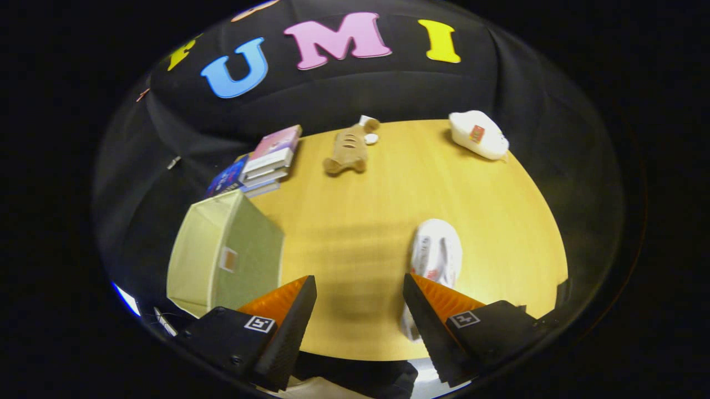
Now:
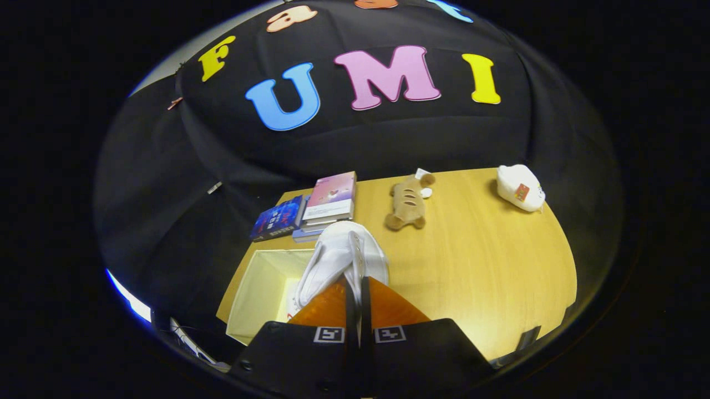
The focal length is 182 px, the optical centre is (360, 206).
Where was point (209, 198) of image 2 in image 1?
[169, 174]
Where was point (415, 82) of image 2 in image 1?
[364, 41]
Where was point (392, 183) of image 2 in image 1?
[337, 133]
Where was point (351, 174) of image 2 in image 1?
[295, 127]
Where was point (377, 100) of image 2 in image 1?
[323, 59]
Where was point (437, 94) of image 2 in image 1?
[387, 51]
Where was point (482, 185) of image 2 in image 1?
[437, 133]
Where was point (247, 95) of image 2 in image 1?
[202, 73]
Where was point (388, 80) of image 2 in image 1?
[335, 42]
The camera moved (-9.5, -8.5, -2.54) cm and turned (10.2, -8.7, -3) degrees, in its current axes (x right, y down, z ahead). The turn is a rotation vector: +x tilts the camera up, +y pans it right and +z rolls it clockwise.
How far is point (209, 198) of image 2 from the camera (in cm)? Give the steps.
Same point in image 1: (169, 174)
Lens distortion: too large to triangulate
Depth by eye ≈ 80.9 cm
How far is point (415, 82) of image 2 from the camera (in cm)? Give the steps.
Same point in image 1: (364, 41)
Lens distortion: too large to triangulate
Depth by eye ≈ 50.0 cm
